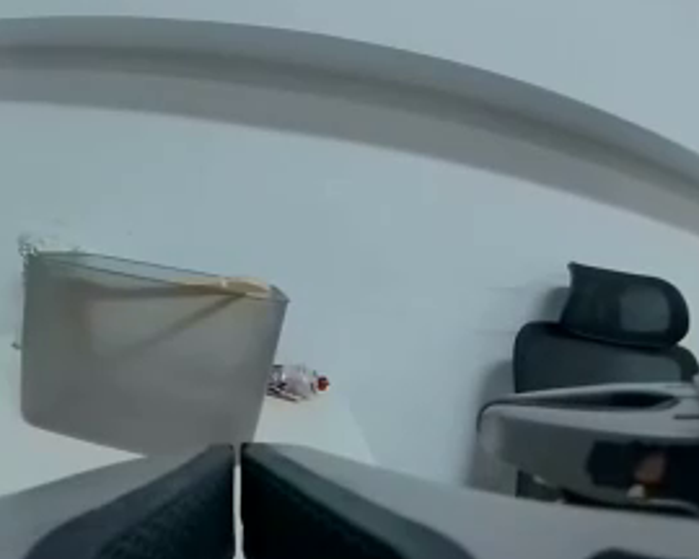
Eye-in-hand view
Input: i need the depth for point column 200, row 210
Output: Approx. 0.777 m.
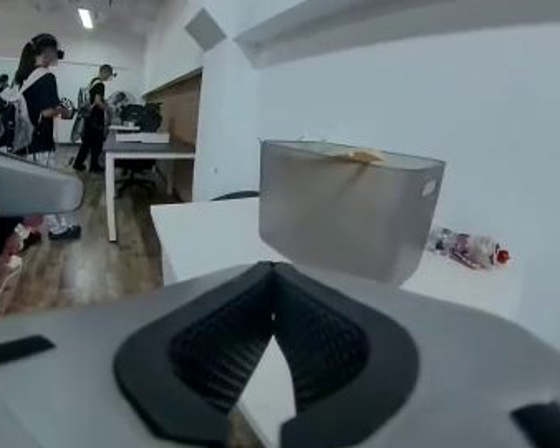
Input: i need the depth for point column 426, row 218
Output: Approx. 0.447 m.
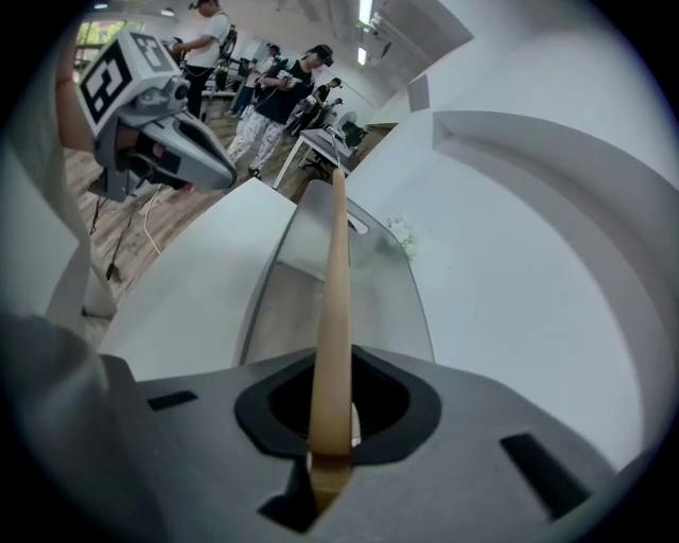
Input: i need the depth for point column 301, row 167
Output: Approx. 2.558 m.
